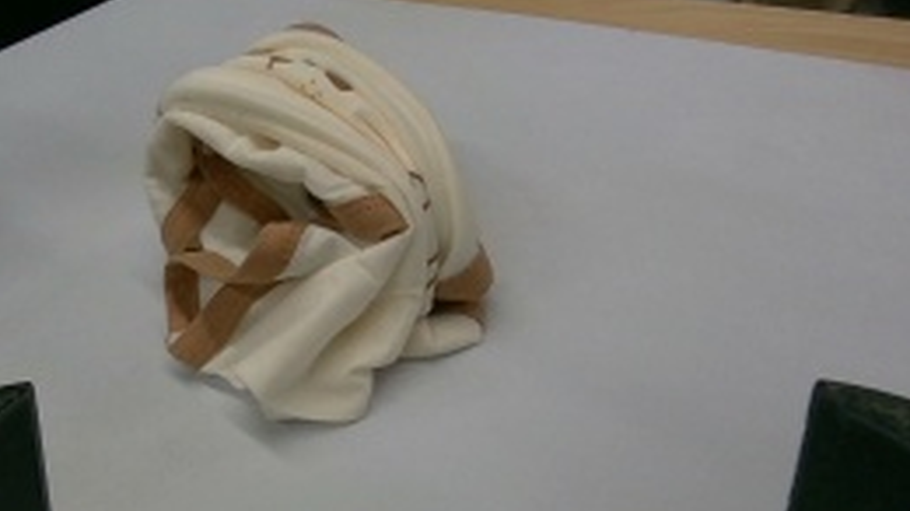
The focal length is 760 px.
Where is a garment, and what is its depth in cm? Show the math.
Location: (306, 218)
Endpoints: (166, 275), (455, 178)
Apparent size = √((455 − 166)² + (275 − 178)²) = 305 px
Actual size ≈ 9.6 cm
Depth = focal length × actual size / apparent size = 760 × 9.6 / 305 = 23.9 cm
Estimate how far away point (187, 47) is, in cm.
48.1
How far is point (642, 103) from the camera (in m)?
0.321
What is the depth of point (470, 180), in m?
0.300
